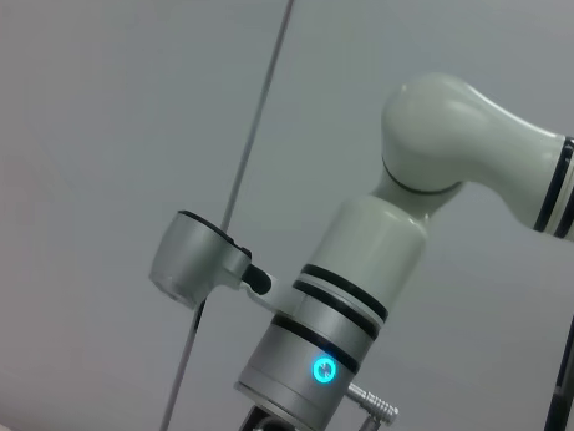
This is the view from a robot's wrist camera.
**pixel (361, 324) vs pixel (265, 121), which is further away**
pixel (265, 121)

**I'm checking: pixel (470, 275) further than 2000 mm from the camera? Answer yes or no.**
no

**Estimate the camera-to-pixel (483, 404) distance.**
808 mm

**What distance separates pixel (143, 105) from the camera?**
898 mm

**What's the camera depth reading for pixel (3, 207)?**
918 mm

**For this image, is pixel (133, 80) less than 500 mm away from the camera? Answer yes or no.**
no

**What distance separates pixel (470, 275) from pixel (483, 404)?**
132 mm

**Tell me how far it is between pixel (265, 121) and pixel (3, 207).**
341 mm

